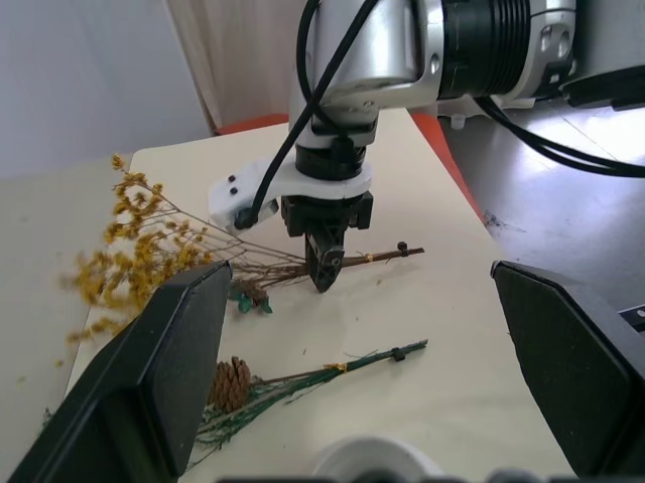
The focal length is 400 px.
<question>How far back from the lens is the spot at (x=42, y=426)?</question>
<answer>12.0 inches</answer>
<question>what's the real distance the spot at (x=399, y=124) to the spot at (x=448, y=407)</question>
<answer>14.9 inches</answer>
<question>Range to the spot at (x=628, y=378)?</question>
<answer>2.4 inches</answer>
<question>Estimate the distance between the camera and the spot at (x=448, y=407).</question>
<answer>10.9 inches</answer>
<question>In this image, which is closer: the spot at (x=399, y=124) or the spot at (x=286, y=440)?</question>
<answer>The spot at (x=286, y=440)</answer>
<question>The spot at (x=628, y=378) to the spot at (x=286, y=440), how far?</question>
<answer>10.0 inches</answer>
